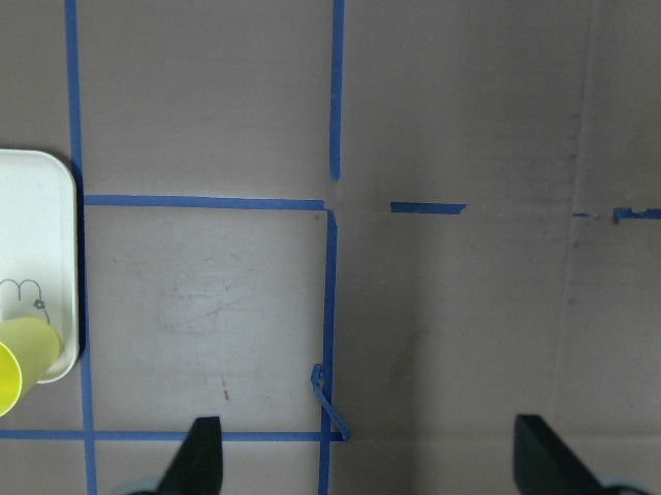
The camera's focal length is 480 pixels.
I need the approach-axis distance from the fingertips to the cup located at (31,345). Use millimeters. Roughly is fine.

251 millimeters forward.

Does the cup located at (31,345) appear on the left or right relative to the tool tip?

Confirmed: left.

